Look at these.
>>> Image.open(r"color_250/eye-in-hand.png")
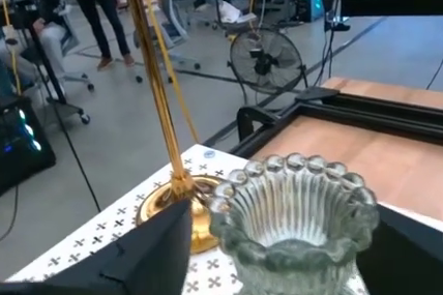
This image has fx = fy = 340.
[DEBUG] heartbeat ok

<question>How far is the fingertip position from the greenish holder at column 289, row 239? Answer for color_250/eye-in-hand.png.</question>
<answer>1.3 centimetres.</answer>
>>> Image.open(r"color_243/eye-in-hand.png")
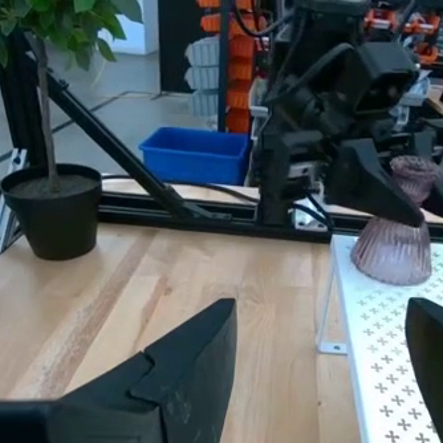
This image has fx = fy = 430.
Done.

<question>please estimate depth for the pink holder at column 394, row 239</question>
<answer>34.0 centimetres.</answer>
